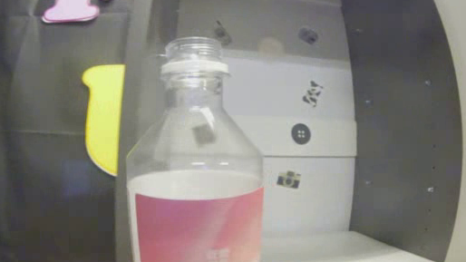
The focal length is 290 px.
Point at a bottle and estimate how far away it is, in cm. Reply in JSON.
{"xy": [193, 160], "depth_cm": 10.5}
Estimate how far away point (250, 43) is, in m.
0.556
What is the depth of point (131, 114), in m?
0.204
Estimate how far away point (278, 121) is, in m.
0.522
